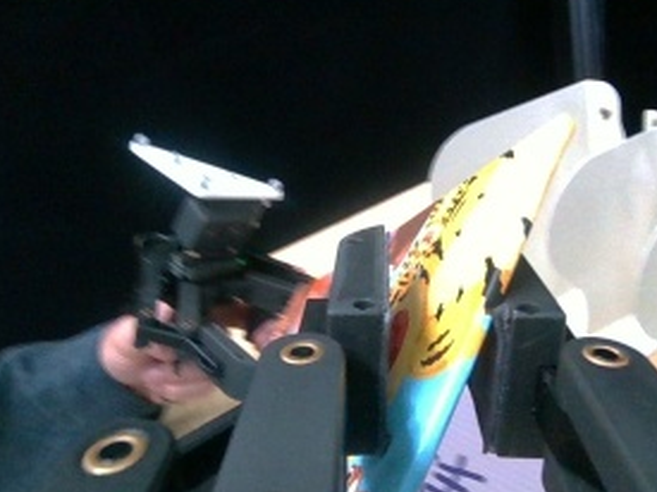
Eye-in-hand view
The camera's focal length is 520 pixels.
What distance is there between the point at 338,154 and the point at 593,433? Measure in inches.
Approx. 45.6 inches.
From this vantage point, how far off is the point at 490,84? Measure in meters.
Approx. 1.271 meters.
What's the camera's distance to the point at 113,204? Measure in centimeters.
Approx. 107.0 centimeters.
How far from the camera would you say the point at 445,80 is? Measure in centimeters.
Approx. 122.2 centimeters.
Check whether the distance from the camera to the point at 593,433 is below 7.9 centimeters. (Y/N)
Y.
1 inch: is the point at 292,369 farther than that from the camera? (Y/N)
Y.
